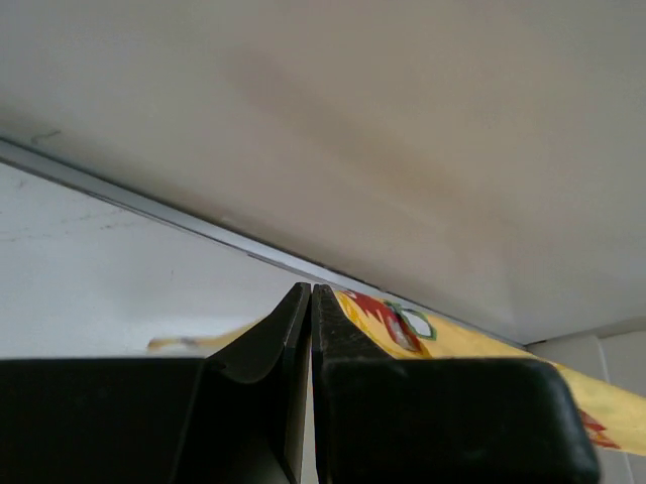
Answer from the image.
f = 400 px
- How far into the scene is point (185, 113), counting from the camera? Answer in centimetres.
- 40.1 centimetres.
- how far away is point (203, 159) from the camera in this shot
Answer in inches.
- 18.2 inches.
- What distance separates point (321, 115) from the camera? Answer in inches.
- 15.2 inches.
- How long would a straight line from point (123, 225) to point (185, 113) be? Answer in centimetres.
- 18.8 centimetres.
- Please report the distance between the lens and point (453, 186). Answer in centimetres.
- 46.2 centimetres.
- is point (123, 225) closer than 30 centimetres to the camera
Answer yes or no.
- No.
